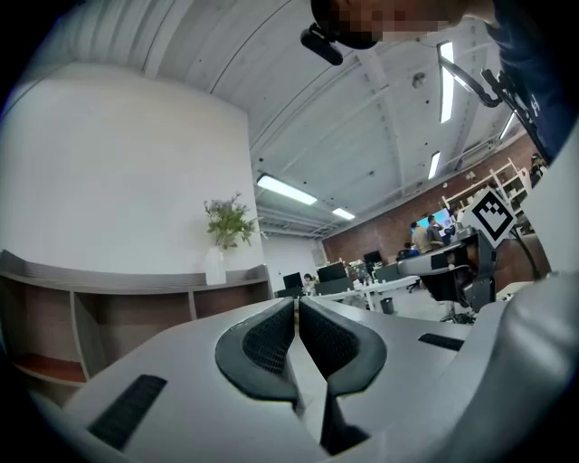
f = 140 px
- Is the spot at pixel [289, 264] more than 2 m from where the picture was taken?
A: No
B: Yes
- B
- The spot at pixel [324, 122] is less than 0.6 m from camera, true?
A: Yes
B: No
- B
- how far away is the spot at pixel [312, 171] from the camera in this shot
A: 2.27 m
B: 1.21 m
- A
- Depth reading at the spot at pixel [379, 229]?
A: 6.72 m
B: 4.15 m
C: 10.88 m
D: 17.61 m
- B
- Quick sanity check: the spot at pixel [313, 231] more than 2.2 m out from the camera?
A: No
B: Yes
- B
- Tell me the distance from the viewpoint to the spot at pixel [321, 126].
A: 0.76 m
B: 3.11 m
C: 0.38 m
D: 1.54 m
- D
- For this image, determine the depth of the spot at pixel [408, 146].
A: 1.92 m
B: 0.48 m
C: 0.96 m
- A
